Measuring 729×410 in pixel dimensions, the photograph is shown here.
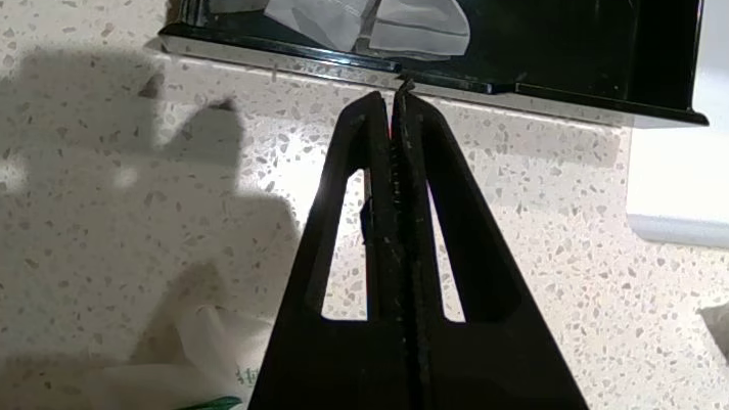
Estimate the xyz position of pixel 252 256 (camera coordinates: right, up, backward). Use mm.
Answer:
(-49, -22, -288)

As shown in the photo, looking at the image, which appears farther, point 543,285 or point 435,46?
point 543,285

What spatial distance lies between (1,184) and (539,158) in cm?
23.6

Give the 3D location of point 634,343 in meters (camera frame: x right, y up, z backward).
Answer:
(0.128, -0.065, -0.330)

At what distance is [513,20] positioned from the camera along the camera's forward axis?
0.30 meters

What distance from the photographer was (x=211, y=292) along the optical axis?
0.933 feet

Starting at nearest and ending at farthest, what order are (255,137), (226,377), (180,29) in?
(180,29), (226,377), (255,137)

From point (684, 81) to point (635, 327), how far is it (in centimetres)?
12.2

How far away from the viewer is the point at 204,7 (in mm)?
260

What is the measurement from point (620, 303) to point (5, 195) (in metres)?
0.28

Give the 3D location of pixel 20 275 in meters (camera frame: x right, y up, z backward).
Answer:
(-0.140, -0.029, -0.267)

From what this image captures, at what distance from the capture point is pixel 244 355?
0.26 meters

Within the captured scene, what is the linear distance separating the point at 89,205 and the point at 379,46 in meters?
0.14

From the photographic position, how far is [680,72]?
0.916 ft

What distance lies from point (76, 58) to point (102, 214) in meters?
0.07

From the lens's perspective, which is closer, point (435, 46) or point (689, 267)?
point (435, 46)

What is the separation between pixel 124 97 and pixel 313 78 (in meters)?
0.08

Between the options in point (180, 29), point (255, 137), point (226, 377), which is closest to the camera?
point (180, 29)

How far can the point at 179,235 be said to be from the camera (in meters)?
0.28

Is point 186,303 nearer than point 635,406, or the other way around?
point 186,303

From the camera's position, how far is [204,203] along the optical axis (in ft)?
0.92

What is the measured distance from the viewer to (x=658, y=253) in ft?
1.09

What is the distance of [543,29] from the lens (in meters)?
0.30
